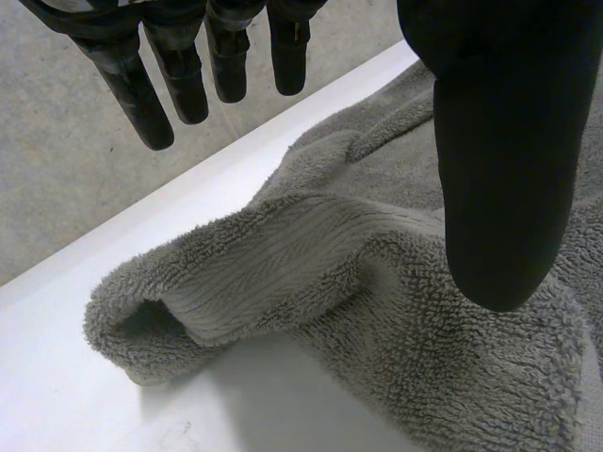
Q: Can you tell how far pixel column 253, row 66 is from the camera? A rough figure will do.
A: 28 inches
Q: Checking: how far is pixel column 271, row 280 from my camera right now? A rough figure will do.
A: 7 inches
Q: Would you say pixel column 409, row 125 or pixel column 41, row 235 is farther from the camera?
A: pixel column 41, row 235
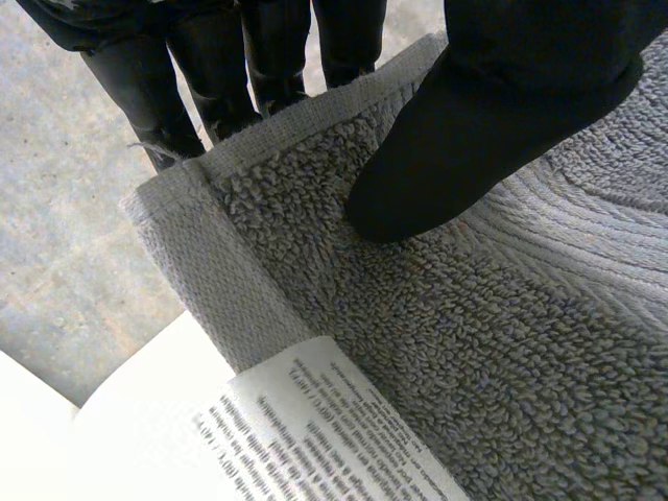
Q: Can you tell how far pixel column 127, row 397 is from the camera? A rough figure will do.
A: 15 inches
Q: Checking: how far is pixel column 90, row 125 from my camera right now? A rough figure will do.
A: 17 inches
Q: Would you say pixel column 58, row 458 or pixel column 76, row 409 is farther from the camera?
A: pixel column 76, row 409
